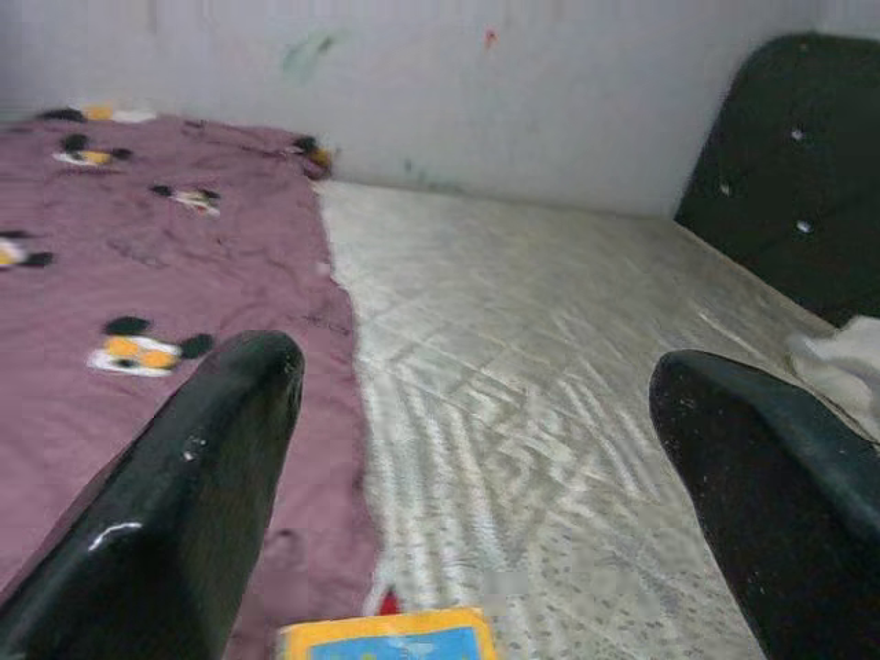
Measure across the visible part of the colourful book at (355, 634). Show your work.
Real size: about 16.3 cm
Opposite edges: (281, 634), (490, 634)
Size in pixels = 490 - 281 = 209 px
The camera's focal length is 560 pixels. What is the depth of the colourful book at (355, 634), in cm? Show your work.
Distance = focal length * real size / size in pixels = 560 * 16.3 / 209 = 43.7 cm
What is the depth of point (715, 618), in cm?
52.7
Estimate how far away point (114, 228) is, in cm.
87.2
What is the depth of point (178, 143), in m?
1.148
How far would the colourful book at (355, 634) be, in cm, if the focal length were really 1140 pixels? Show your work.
Distance = focal length * real size / size in pixels = 1140 * 16.3 / 209 = 88.9 cm
